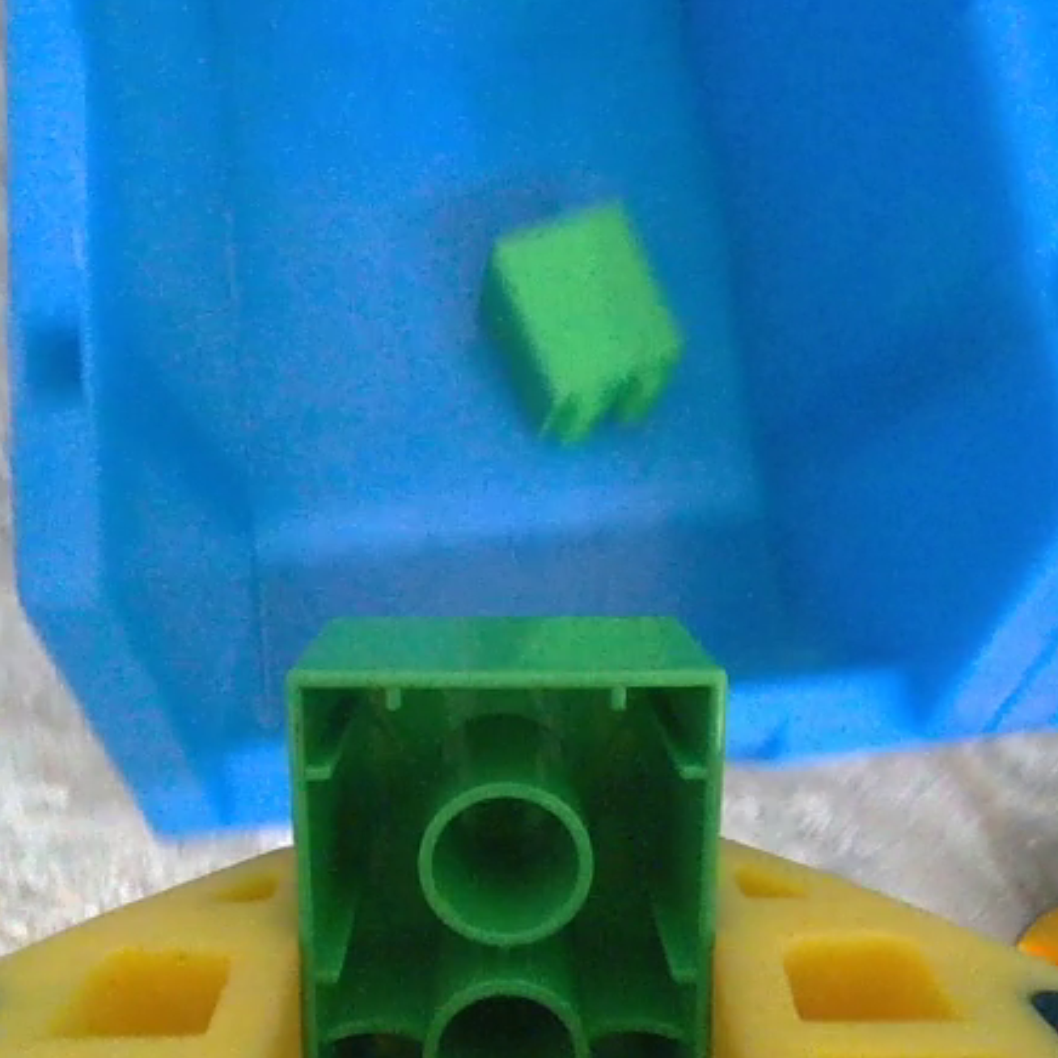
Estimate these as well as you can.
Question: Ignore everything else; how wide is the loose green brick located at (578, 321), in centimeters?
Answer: 4.0 cm

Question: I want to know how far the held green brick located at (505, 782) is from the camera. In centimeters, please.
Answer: 7.1 cm

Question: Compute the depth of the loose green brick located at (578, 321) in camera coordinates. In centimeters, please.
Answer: 21.0 cm

